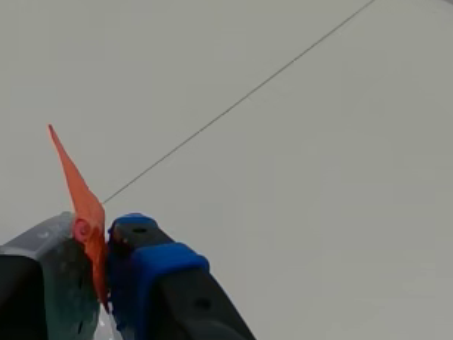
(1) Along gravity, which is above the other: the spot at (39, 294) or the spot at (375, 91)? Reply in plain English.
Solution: The one that's higher is the spot at (39, 294).
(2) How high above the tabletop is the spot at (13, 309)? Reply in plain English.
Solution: Measured up from the tabletop, the spot at (13, 309) is at 17.8 centimetres.
